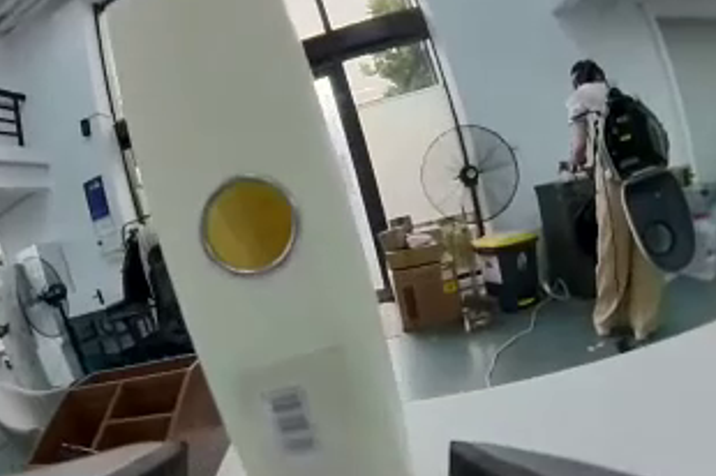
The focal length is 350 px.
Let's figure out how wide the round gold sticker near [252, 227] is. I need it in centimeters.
2.8cm
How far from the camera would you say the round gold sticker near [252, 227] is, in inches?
3.9in
